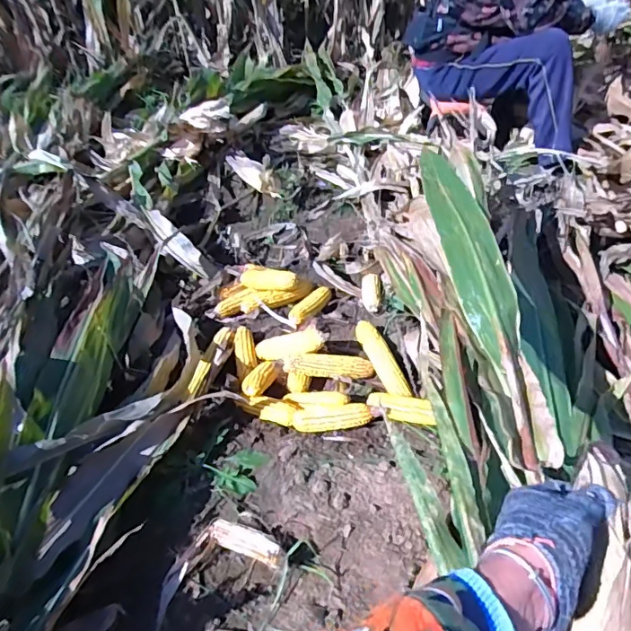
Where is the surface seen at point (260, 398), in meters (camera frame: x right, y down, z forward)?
(-0.122, 0.186, 1.126)

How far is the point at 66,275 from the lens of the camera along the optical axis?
138.5cm

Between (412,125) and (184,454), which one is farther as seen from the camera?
(412,125)

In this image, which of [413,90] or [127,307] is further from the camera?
[413,90]

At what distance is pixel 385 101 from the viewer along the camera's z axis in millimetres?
2436

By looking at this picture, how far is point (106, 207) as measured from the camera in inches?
71.79

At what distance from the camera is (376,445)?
1.011 metres

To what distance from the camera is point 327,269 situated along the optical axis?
1.524 metres

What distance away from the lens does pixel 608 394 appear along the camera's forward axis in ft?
3.213

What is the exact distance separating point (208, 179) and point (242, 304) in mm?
871

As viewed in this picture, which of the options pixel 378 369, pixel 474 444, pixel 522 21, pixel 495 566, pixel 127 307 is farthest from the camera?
pixel 522 21

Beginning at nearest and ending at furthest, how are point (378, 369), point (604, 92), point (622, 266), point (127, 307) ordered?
point (378, 369)
point (127, 307)
point (622, 266)
point (604, 92)

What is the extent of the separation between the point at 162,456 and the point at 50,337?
1.509 ft

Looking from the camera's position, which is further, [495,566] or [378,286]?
[378,286]

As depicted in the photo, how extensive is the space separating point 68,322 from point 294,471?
67.9 centimetres

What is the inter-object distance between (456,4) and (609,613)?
6.427ft

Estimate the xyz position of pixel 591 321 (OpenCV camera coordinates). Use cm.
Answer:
(60.6, 1.4, 111.3)

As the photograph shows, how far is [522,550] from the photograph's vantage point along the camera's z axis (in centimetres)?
35.0

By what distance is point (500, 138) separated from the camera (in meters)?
2.195

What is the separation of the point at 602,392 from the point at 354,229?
3.125 feet

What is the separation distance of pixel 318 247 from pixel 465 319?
987mm

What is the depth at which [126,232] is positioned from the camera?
1.626 metres

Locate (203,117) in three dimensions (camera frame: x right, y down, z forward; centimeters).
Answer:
(-44.5, -78.7, 200.3)
